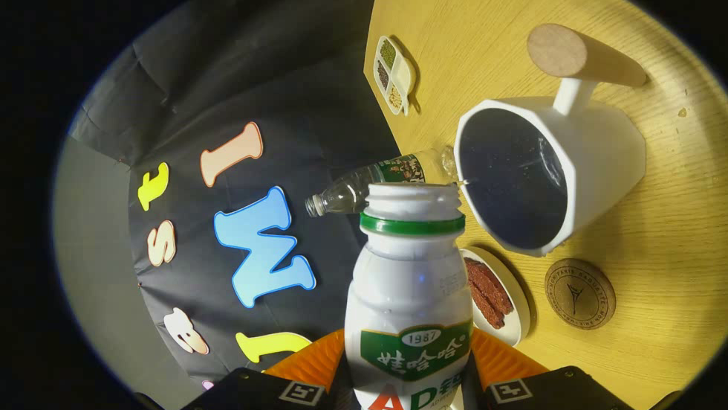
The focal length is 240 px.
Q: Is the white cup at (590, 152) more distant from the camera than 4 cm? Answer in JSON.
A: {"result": true}
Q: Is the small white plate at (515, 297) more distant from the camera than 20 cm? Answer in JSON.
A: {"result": true}
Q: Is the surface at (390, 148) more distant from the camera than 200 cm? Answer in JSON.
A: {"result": false}
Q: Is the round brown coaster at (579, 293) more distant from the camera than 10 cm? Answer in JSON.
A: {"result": true}
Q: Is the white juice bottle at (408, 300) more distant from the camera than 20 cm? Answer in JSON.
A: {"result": false}
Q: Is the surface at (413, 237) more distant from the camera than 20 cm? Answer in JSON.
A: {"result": false}
